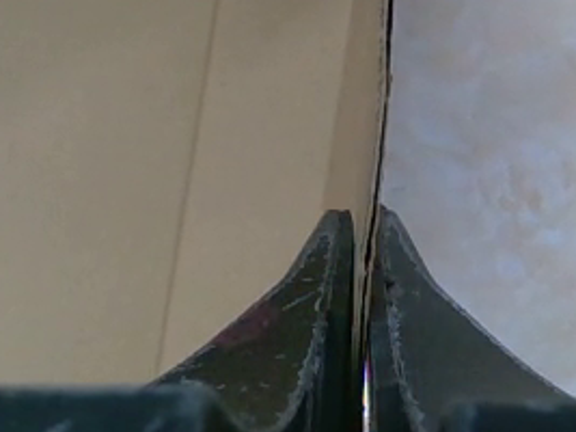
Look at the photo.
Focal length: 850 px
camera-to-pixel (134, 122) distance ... 36cm
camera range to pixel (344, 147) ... 35cm
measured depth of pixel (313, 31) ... 35cm
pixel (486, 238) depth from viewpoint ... 36cm
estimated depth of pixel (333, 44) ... 35cm
